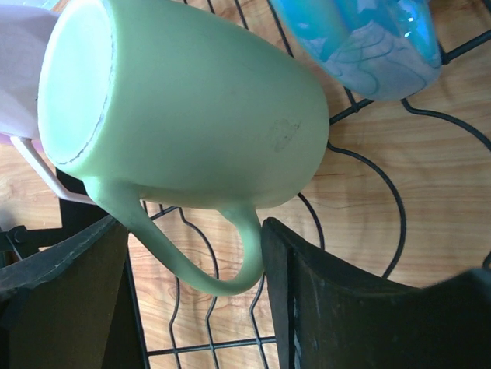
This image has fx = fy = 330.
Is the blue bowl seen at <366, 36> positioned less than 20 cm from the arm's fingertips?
Yes.

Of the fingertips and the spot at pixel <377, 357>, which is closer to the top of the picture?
The fingertips.

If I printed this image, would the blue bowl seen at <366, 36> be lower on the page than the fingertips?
No.

